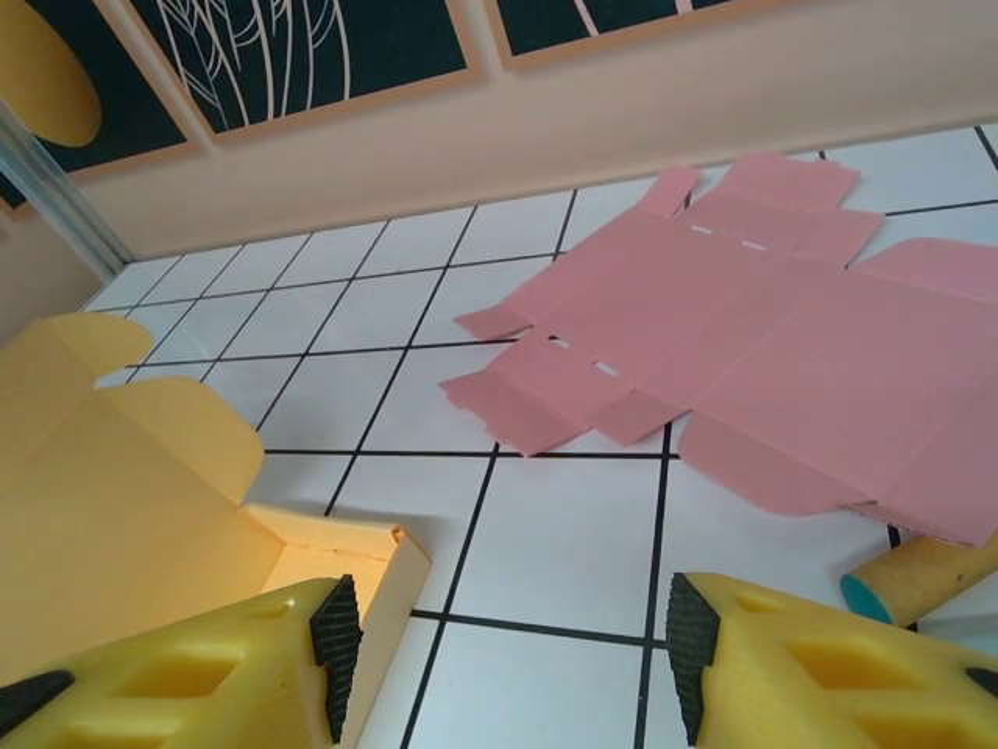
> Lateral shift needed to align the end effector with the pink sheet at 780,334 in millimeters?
For the pink sheet at 780,334: 160 mm to the right.
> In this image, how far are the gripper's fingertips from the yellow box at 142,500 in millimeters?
Something like 262 mm.
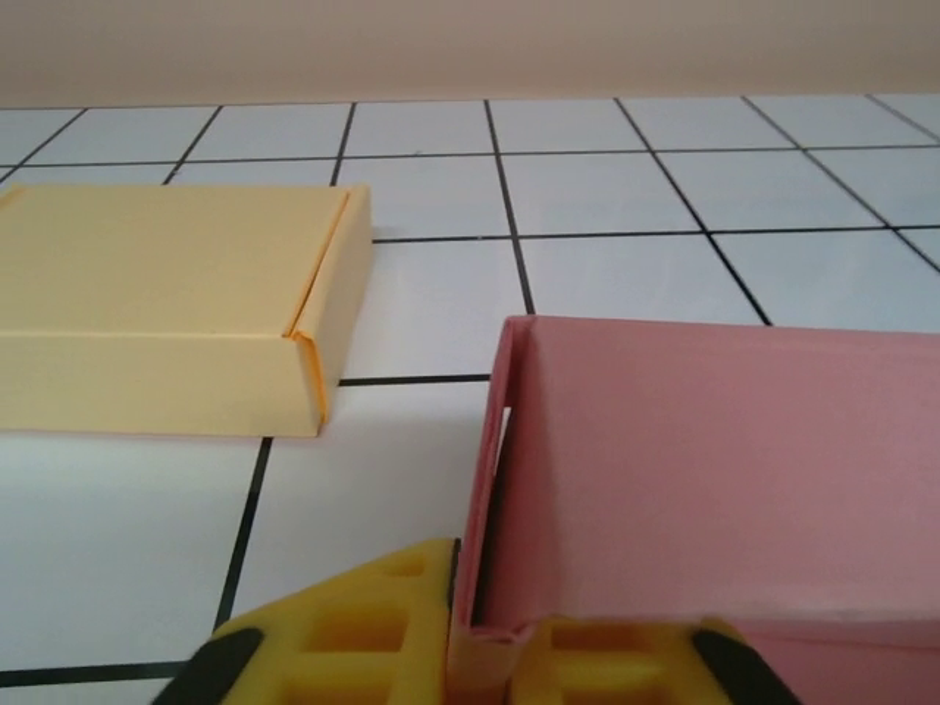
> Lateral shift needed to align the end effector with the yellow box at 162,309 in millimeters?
For the yellow box at 162,309: 100 mm to the left.
